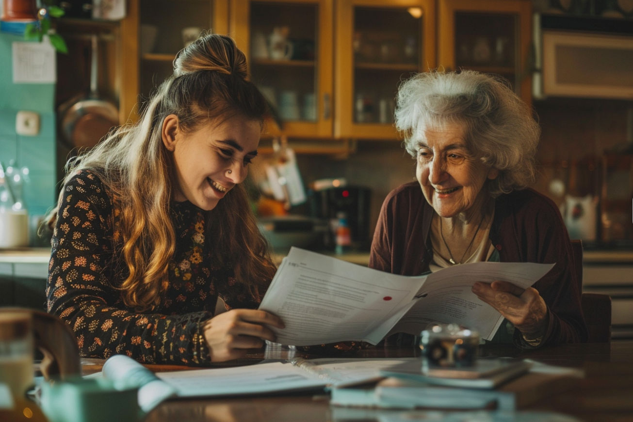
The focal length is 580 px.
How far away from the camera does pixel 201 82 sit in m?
1.30

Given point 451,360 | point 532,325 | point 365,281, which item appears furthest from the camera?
point 532,325

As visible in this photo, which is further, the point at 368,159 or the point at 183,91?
the point at 368,159

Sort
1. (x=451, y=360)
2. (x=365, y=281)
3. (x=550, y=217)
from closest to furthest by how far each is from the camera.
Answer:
(x=451, y=360) < (x=365, y=281) < (x=550, y=217)

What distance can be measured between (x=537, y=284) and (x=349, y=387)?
0.84m

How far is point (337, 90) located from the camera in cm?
298

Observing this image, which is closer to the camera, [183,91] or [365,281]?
[365,281]

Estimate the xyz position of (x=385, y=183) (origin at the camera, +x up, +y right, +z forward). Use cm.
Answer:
(16, 40, 333)

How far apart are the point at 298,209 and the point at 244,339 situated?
2292mm

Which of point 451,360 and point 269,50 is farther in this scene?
point 269,50

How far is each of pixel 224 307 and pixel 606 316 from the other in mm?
899

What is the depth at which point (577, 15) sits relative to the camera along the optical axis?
122 inches

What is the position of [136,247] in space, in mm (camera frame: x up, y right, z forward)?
(-76, -371, 1203)

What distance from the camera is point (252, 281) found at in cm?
142

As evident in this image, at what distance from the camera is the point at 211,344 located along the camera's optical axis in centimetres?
90

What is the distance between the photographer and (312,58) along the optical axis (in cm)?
301

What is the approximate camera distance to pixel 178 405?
2.23 feet

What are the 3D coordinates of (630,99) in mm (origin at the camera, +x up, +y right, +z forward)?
(604, 1695, 3154)

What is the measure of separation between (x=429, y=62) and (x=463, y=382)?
2630 mm

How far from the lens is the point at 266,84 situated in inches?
118

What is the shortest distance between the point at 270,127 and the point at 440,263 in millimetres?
1640

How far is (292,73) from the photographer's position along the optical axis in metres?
3.03

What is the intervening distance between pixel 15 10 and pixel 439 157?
60.7 inches
